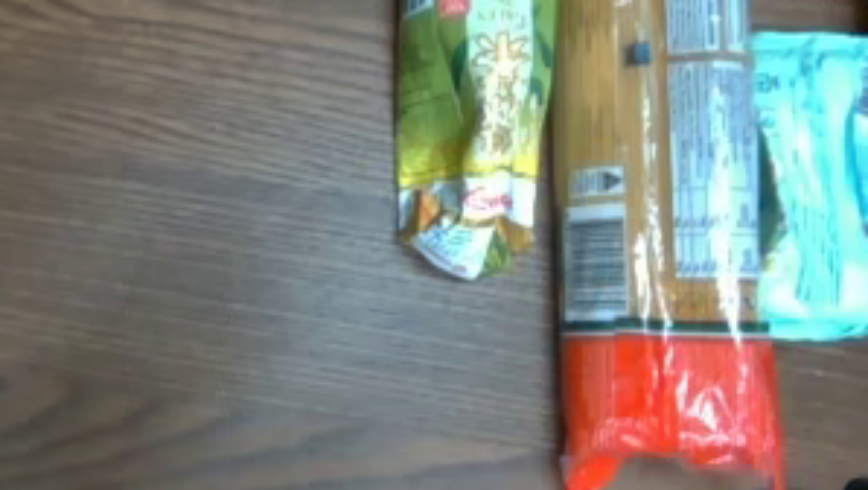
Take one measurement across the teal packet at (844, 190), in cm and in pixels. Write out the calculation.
True size ≈ 12.3 cm
Edges: (841, 37), (848, 337)
Size in pixels = sqrt((848 - 841)^2 + (337 - 37)^2) = 300 px
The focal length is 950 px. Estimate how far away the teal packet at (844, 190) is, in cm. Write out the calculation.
Depth = focal length * true size / size in pixels = 950 * 12.3 / 300 = 39.0 cm
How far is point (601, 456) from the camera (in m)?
0.353
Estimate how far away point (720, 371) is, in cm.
33.5
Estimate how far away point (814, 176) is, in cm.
36.7
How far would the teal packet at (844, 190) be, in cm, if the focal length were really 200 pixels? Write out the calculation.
Depth = focal length * true size / size in pixels = 200 * 12.3 / 300 = 8.2 cm
